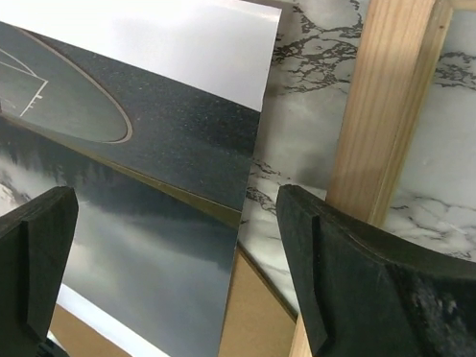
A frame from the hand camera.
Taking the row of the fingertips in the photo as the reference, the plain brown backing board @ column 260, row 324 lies below it.
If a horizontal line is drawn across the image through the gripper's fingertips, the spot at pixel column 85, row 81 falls above it.
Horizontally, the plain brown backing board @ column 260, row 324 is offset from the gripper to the right.
